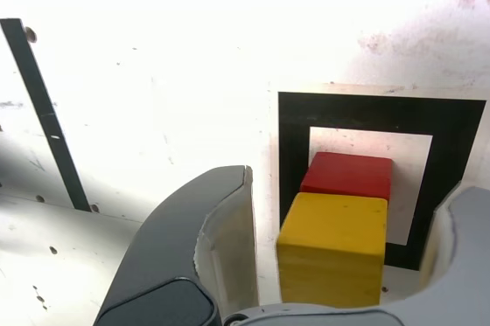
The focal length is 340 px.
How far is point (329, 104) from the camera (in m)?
0.178
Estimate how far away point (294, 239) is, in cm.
13.1
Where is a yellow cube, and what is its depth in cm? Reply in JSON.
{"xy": [333, 244], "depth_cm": 12.7}
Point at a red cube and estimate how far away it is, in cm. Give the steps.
Pixel: (348, 175)
Endpoints: (307, 171), (391, 179)
Size in the image = sqrt((391 - 307)^2 + (179 - 171)^2) = 84 px
Real size: about 4.0 cm
Depth = focal length * real size / size in the image = 340 * 4.0 / 84 = 16.2 cm
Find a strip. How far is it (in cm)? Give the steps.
Pixel: (41, 114)
Endpoints: (9, 18), (86, 211)
Size in the image = sqrt((86 - 9)^2 + (211 - 18)^2) = 208 px
Real size: about 15.0 cm
Depth = focal length * real size / size in the image = 340 * 15.0 / 208 = 24.5 cm
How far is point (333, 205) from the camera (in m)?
0.147
